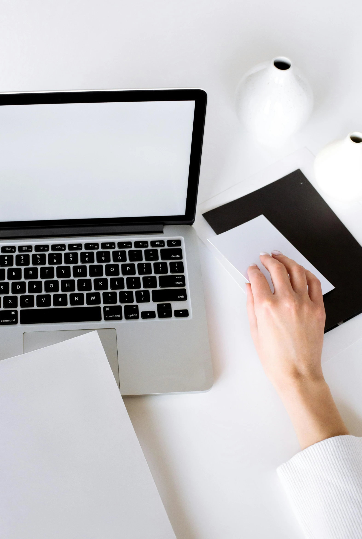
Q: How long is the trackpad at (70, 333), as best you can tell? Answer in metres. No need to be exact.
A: About 0.10 m
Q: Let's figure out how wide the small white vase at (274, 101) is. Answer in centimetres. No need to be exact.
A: About 10 cm
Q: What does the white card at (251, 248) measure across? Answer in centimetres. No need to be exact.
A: About 9 cm
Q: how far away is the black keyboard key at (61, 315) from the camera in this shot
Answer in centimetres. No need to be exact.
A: About 69 cm
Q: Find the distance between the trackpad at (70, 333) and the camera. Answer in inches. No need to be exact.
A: About 27 in
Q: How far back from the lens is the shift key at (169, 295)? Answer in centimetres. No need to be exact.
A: About 71 cm
